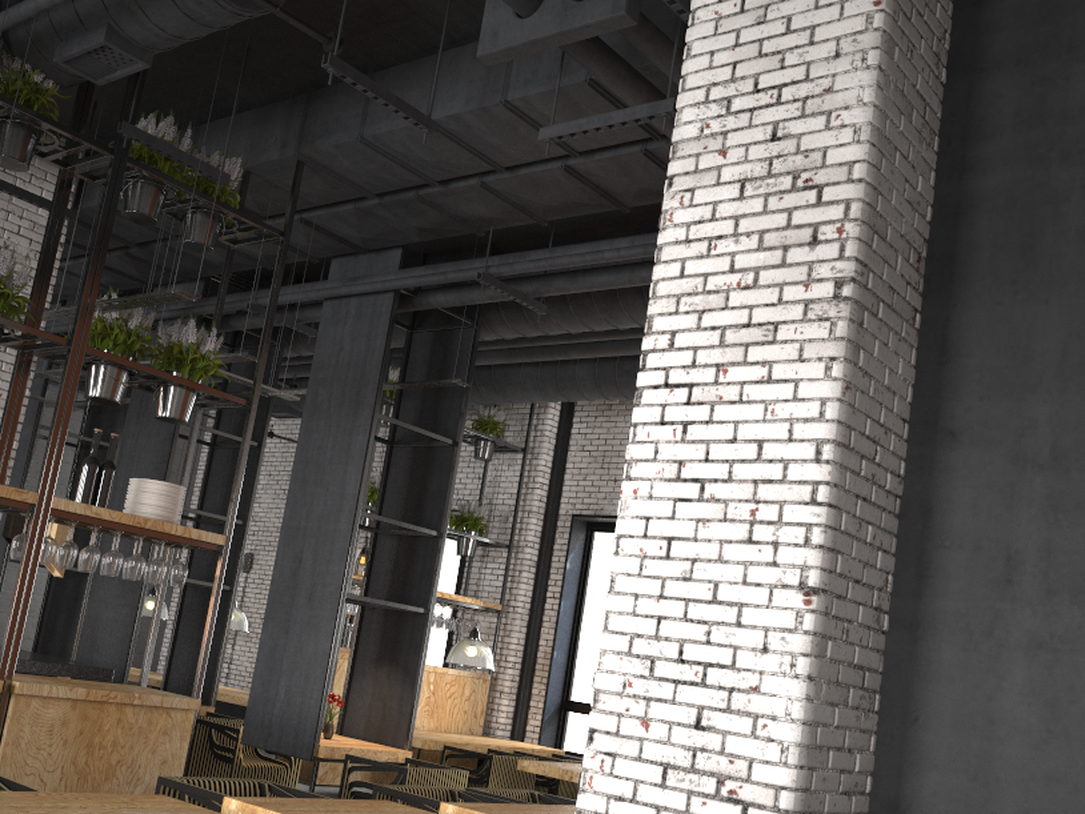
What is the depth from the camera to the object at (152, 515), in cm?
719.6
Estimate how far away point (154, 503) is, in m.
7.186
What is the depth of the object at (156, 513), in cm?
719.8
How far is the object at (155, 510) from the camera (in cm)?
720.0
